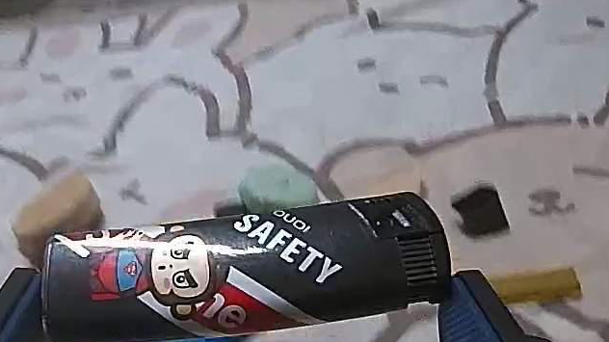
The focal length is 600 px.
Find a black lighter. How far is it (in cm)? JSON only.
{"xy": [364, 256], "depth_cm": 10.9}
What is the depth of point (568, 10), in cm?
59.4
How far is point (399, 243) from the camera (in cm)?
11.0
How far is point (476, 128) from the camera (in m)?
0.44
